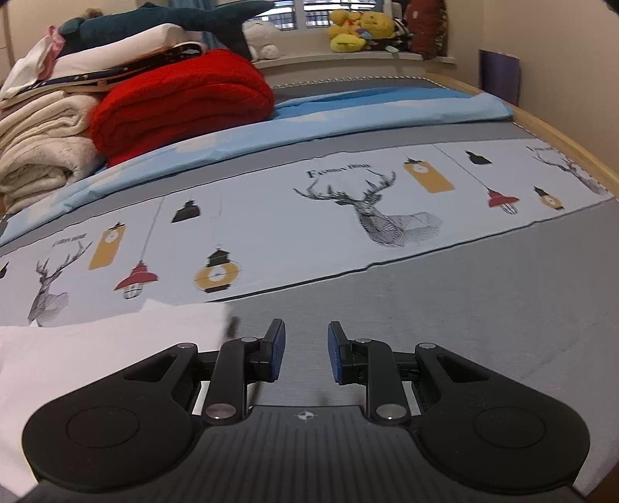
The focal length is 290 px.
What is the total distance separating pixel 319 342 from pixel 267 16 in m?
2.191

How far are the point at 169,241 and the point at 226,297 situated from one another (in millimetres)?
174

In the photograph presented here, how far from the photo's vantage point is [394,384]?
0.222 feet

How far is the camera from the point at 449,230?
0.378m

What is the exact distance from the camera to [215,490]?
0.113 feet

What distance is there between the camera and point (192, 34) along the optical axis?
69.0cm

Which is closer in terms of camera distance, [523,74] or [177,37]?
[177,37]

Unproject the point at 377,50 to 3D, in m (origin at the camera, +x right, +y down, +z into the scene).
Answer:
(0.345, -1.022, 1.118)

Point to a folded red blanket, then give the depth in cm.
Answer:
(182,100), 66.3 cm

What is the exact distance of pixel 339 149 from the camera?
597 mm

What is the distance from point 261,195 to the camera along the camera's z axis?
0.493m

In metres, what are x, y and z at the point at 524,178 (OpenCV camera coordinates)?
(0.460, -0.170, 0.467)

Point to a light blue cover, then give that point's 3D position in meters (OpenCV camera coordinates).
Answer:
(347,112), at (0.111, -0.399, 0.712)

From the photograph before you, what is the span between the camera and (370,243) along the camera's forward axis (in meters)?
0.377

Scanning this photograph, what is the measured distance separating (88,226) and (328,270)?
55.7cm

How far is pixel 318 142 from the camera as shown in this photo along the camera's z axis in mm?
635

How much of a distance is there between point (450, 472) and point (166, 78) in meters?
0.881

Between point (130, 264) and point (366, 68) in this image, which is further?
point (366, 68)

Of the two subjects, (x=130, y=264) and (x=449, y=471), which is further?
(x=130, y=264)
